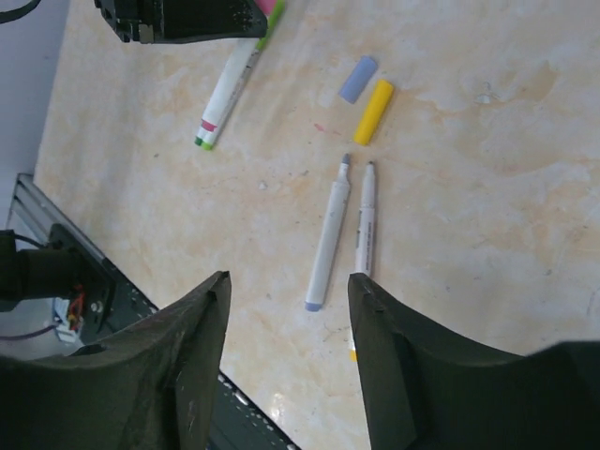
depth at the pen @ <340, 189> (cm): 25.0
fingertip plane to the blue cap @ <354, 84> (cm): 15.4
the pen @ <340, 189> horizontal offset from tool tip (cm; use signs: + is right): +3.2
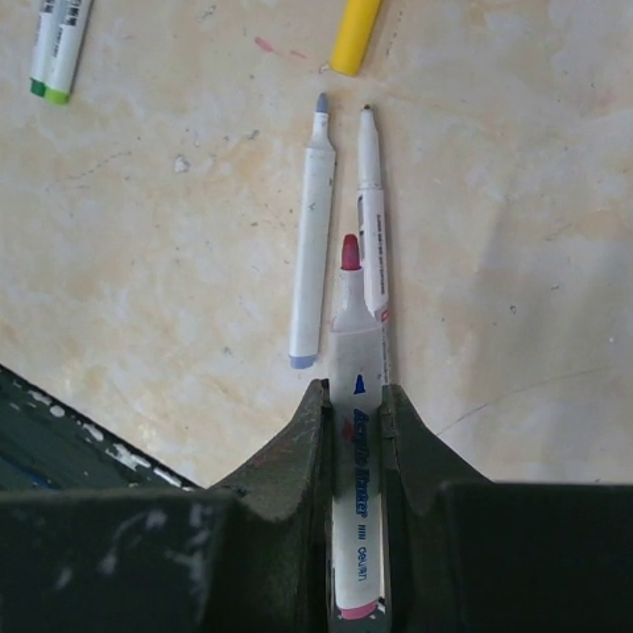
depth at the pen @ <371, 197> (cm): 19.6
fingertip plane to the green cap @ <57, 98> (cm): 16.7
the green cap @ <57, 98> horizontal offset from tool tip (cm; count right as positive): -15.5
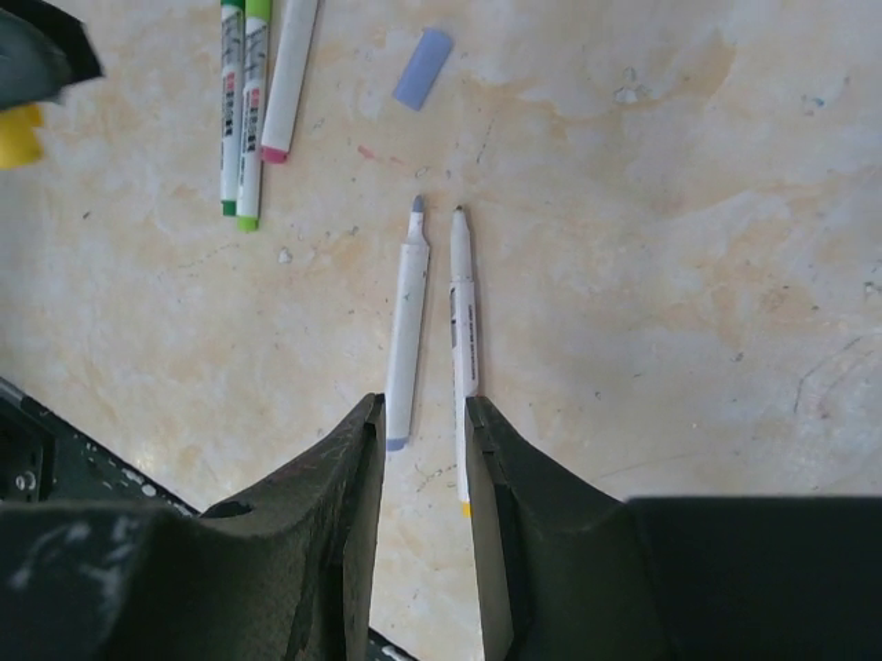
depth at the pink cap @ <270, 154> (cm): 25.7
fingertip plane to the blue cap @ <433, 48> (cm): 14.7
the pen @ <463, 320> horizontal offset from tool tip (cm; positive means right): +1.3
